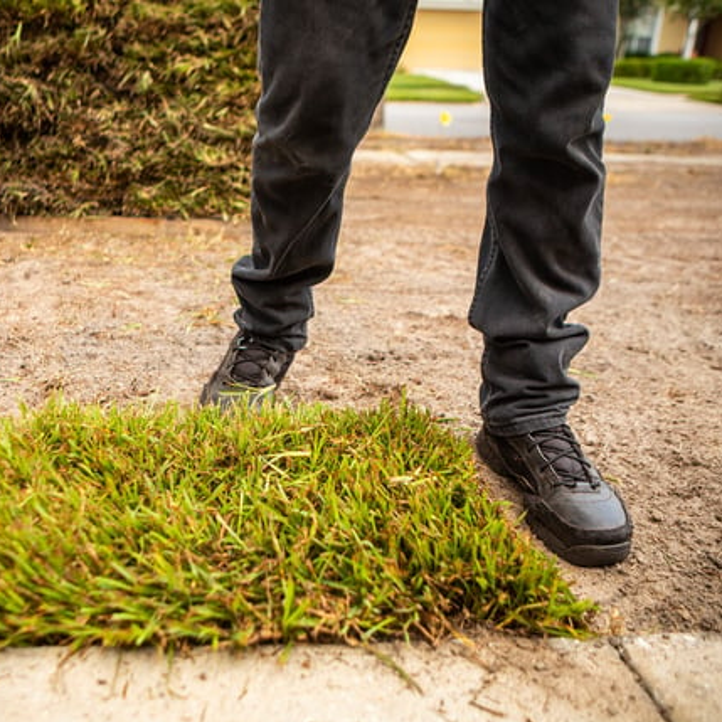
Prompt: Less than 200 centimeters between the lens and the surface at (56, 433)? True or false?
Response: true

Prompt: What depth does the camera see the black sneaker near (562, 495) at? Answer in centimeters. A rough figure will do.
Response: 110 centimeters

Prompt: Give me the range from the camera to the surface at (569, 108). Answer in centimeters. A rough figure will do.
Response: 108 centimeters

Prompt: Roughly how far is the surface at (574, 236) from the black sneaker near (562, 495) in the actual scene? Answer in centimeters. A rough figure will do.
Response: 34 centimeters

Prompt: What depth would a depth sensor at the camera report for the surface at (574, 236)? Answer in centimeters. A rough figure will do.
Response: 111 centimeters

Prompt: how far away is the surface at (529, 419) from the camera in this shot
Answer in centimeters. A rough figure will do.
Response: 113 centimeters

